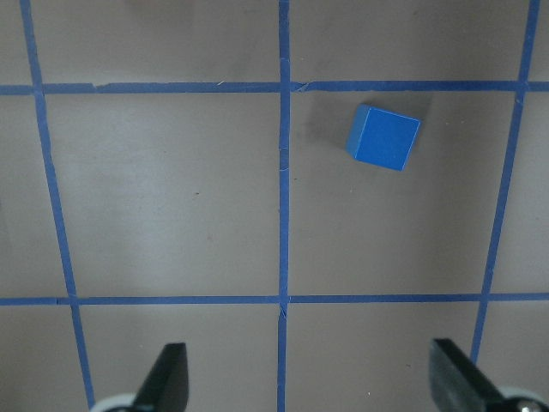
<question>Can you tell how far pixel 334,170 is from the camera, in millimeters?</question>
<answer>421 millimeters from the camera.</answer>
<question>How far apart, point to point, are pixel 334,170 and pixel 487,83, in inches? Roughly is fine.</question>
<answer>Just about 7 inches.</answer>
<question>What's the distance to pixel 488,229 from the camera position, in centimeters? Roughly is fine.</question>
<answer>Close to 44 centimeters.</answer>
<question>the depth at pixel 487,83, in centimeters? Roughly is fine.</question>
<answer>Depth: 40 centimeters.</answer>
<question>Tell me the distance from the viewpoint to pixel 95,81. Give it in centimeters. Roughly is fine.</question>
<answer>It's roughly 39 centimeters from the lens.</answer>
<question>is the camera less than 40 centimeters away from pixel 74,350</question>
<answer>No.</answer>
